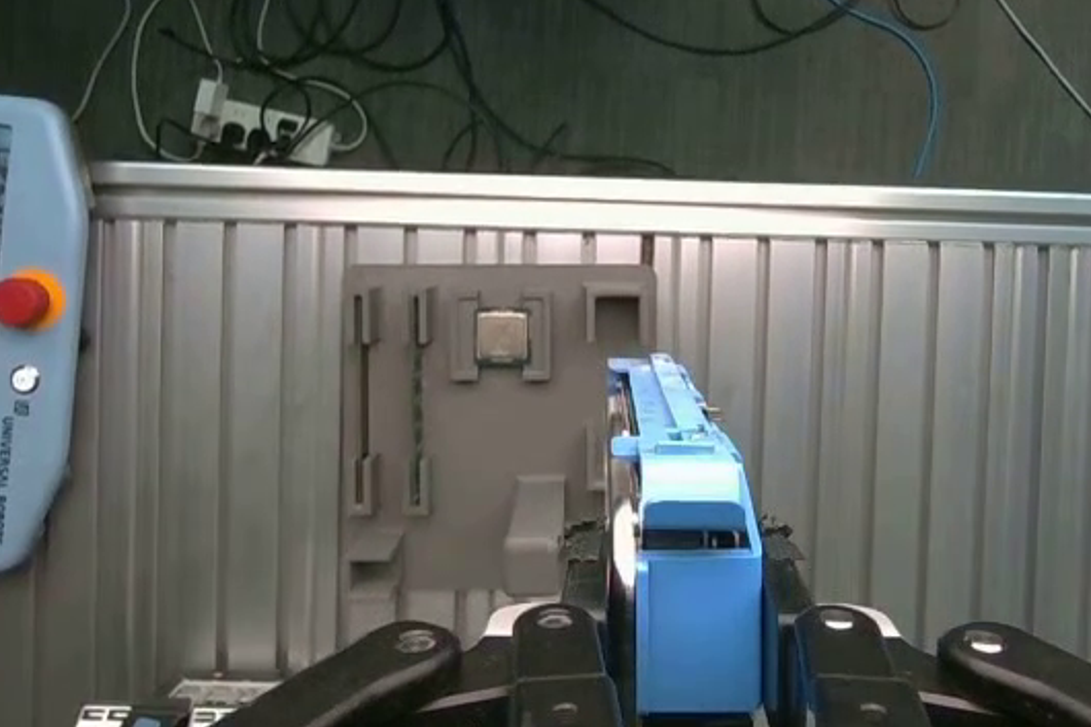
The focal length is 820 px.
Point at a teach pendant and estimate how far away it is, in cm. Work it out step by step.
Pixel: (17, 344)
Opposite edges: (30, 99), (30, 552)
Size in the image = 552 - 99 = 453 px
Physical size ~ 28.3 cm
Depth = focal length * physical size / size in the image = 820 * 28.3 / 453 = 51.2 cm
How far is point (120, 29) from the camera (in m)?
1.350
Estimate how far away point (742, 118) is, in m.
1.381
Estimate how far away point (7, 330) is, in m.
0.495
